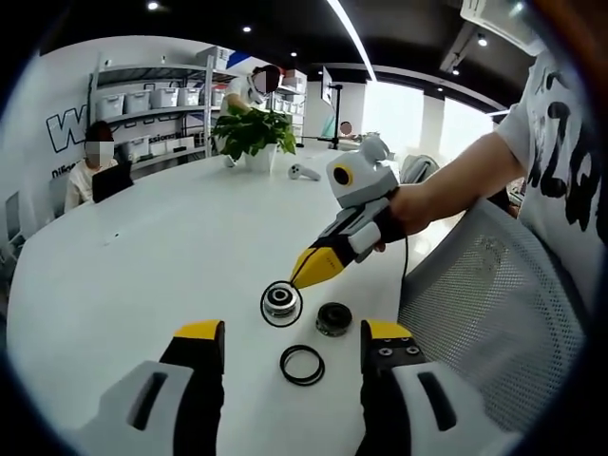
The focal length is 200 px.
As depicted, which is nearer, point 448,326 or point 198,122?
point 448,326

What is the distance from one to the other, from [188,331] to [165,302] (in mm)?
196

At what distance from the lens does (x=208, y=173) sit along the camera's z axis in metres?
0.822

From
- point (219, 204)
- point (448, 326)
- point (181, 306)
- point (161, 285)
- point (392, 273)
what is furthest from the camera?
point (219, 204)

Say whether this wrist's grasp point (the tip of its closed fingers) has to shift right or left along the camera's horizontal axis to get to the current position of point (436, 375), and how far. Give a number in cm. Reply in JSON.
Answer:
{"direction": "right", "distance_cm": 4.7}

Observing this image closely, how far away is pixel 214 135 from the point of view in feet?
2.362

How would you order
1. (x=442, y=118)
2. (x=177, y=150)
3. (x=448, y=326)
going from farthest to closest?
(x=442, y=118) > (x=177, y=150) > (x=448, y=326)

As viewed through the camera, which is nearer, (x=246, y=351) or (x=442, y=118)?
(x=246, y=351)

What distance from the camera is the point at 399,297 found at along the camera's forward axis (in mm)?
269

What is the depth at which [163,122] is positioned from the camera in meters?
1.939

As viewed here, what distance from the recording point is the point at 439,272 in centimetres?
24.9

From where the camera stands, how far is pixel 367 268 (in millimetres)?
328

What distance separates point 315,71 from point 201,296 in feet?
19.713

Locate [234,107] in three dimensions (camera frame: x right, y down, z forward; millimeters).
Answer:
(-288, -531, 714)

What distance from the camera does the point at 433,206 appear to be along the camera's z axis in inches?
9.04

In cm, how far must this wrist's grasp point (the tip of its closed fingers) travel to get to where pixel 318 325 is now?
11.8

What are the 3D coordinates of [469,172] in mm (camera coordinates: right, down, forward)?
(239, -84, 201)

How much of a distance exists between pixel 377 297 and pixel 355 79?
230.96 inches

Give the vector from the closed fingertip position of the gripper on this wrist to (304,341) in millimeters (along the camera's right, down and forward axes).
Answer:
(0, 68, 91)

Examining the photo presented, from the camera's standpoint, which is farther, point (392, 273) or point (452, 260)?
point (392, 273)

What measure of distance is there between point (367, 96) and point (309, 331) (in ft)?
18.776

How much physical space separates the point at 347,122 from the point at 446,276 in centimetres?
528.2

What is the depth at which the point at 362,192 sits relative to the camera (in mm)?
226

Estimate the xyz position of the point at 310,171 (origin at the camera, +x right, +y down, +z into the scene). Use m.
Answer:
(0.035, -0.235, 0.765)

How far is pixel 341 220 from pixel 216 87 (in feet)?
10.486

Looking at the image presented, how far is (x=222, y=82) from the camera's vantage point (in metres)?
2.309

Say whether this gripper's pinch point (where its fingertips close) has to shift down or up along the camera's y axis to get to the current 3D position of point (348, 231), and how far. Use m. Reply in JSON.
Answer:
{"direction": "up", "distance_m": 0.059}
